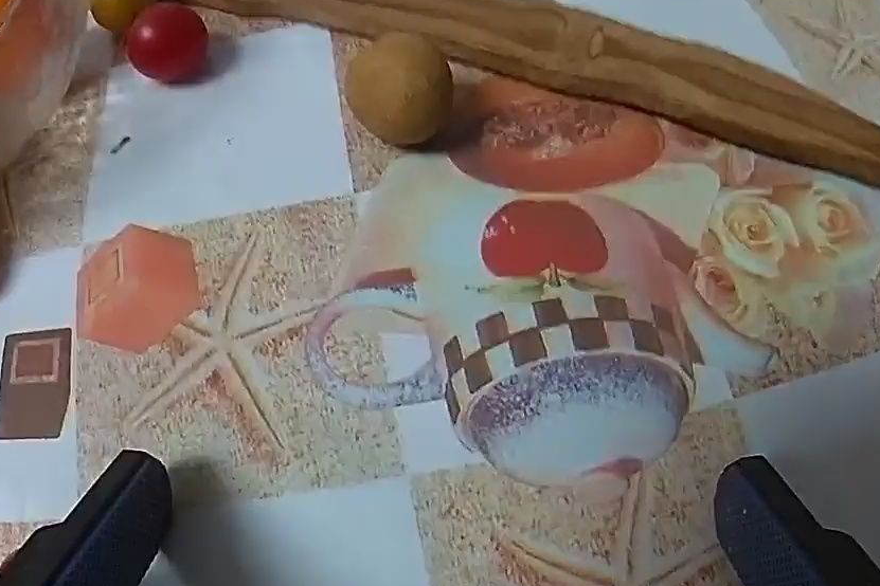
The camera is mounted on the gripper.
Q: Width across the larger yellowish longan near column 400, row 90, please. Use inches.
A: 1.0 in
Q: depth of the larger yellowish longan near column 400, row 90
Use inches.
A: 5.2 in
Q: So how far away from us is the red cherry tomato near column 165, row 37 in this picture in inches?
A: 5.9 in
